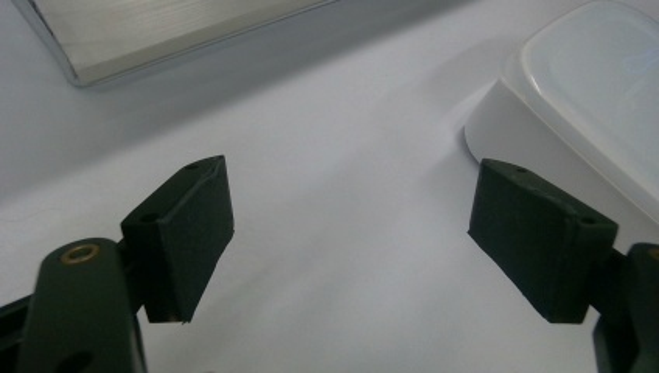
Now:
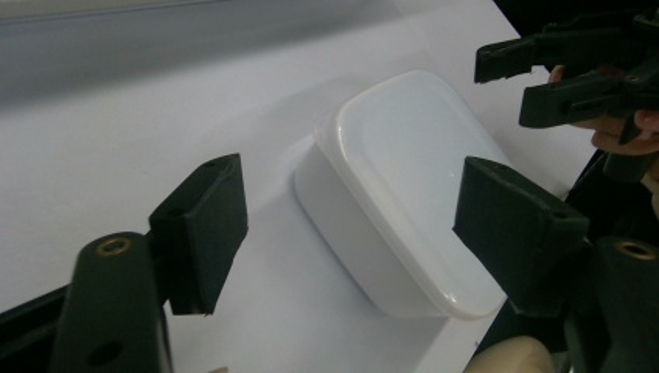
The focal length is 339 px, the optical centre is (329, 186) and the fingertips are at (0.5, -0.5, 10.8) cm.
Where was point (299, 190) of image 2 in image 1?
[470, 143]
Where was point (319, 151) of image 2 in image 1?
[503, 93]
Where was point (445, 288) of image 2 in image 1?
out of view
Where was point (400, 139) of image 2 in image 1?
[591, 69]
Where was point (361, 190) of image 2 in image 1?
[560, 121]
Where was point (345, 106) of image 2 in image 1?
[527, 44]
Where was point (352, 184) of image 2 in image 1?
[547, 116]
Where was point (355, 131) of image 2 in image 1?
[543, 66]
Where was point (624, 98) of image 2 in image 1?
out of view
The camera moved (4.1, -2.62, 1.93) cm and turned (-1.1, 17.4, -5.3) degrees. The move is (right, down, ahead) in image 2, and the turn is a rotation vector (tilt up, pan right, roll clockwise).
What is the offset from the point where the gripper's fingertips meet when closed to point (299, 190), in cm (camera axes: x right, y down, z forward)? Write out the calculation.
Match in image 1: (470, 143)
Lens distortion: small
Without the rotation = (470, 143) rotated by (1.1, -17.4, 5.3) degrees = (363, 147)
Shift in x = 363 − 299 = 64 px
Pixels from centre = 363 − 329 = 34 px
Depth = (focal length × move right − pixels from centre × move ahead) ÷ shift = (339 × 4.1 − 34 × 1.93) ÷ 64 = (1389.9 − 65.62) ÷ 64 = 1324.28 ÷ 64 = 20.7 cm
Right of the camera = (x − centre x) × depth ÷ focal length = (299 − 329) × 20.7 ÷ 339 = -1.8 cm
Down from the camera = (y − centre y) × depth ÷ focal length = (190 − 186) × 20.7 ÷ 339 = 0.2 cm
Offset = (right, down, depth) − fingertips = (-1.8, 0.2, 20.7) − (0.5, -0.5, 10.8) = (-2.3, 0.7, 9.9) cm
Between the fingers? no
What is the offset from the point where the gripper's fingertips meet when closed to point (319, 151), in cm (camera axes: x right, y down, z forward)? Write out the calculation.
Match in image 1: (503, 93)
Lens distortion: small
Without the rotation = (503, 93) rotated by (1.1, -17.4, 5.3) degrees = (395, 106)
Shift in x = 395 − 319 = 76 px
Pixels from centre = 395 − 329 = 66 px
Depth = (focal length × move right − pixels from centre × move ahead) ÷ shift = (339 × 4.1 − 66 × 1.93) ÷ 76 = (1389.9 − 127.38) ÷ 76 = 1262.52 ÷ 76 = 16.6 cm
Right of the camera = (x − centre x) × depth ÷ focal length = (319 − 329) × 16.6 ÷ 339 = -0.5 cm
Down from the camera = (y − centre y) × depth ÷ focal length = (151 − 186) × 16.6 ÷ 339 = -1.7 cm
Offset = (right, down, depth) − fingertips = (-0.5, -1.7, 16.6) − (0.5, -0.5, 10.8) = (-1.0, -1.2, 5.8) cm
Between the fingers? no
